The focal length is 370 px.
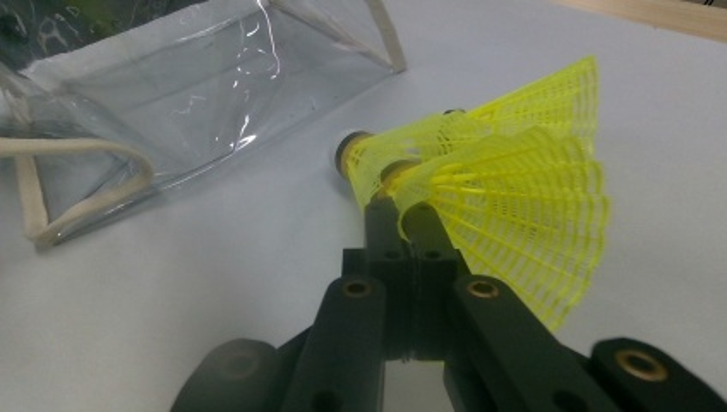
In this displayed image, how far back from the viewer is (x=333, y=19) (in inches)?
12.42

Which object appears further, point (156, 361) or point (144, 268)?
point (144, 268)

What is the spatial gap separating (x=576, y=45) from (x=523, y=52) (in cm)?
3.6

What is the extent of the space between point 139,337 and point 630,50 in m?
0.324

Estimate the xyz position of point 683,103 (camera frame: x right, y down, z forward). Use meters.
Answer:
(0.176, -0.056, 0.204)

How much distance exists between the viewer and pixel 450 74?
0.835ft

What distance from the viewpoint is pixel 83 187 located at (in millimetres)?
222

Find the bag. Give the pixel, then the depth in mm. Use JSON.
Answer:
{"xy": [213, 95], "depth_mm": 278}

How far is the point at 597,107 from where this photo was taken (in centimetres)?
21.2

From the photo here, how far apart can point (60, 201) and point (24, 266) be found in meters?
0.041

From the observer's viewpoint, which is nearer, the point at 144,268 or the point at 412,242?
the point at 412,242

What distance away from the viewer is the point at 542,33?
10.71 inches

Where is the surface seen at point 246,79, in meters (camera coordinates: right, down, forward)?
(-0.090, -0.097, 0.286)

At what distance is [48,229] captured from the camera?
7.52 inches

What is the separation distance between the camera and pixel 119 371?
5.82 inches

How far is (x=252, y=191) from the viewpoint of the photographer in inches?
8.07

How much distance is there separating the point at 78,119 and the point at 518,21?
34.2 cm

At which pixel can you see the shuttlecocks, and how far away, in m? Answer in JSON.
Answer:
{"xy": [504, 206], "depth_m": 0.144}
